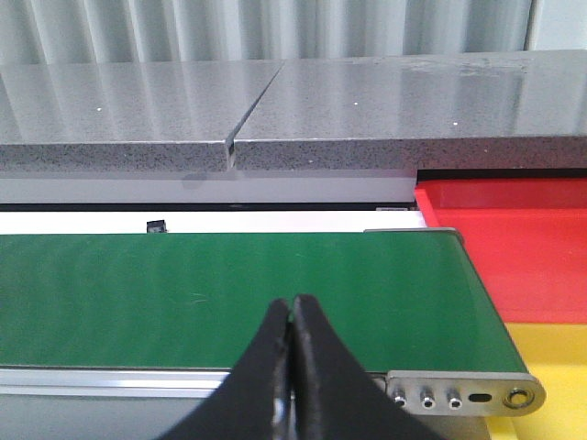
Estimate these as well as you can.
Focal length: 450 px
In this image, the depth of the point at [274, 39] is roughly 105 cm.
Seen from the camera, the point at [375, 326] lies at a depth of 27 cm.
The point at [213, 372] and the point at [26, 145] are 43 cm apart.
